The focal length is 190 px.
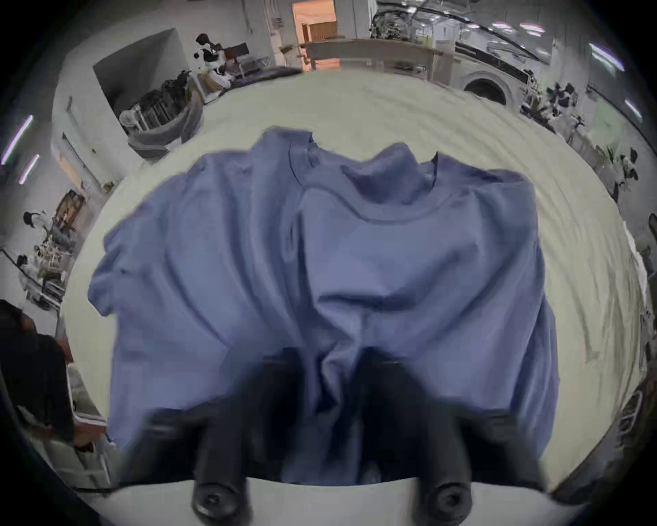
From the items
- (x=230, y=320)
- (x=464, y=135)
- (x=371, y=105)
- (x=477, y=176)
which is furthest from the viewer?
(x=371, y=105)

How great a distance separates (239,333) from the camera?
4.19 inches

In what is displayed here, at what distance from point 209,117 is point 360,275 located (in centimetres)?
51.0

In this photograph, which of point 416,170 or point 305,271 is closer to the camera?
point 305,271

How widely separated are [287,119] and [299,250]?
0.822ft

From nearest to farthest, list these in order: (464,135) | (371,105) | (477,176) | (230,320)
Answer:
(230,320) → (477,176) → (464,135) → (371,105)

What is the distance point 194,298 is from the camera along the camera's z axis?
0.377 ft

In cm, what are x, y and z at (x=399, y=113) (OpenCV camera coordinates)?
(11.3, -23.9, 23.8)

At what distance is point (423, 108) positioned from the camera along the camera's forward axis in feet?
0.857

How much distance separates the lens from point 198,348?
10.7cm

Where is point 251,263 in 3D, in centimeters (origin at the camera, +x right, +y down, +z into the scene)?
(-4.8, 0.0, 11.5)

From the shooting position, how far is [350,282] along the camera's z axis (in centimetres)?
10.9

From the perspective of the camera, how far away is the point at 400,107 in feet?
0.832

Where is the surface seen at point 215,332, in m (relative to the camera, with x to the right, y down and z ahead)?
(-0.074, 0.045, 0.109)

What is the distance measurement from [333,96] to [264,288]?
1.279ft

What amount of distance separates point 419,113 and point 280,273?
0.345 metres

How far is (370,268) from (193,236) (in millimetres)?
130

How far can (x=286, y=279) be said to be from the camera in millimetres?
112

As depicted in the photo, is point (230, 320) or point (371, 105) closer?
point (230, 320)

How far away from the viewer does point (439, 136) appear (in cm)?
20.5

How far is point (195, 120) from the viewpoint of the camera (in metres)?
0.250

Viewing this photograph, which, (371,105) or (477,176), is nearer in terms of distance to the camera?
(477,176)

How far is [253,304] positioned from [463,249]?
0.140 m
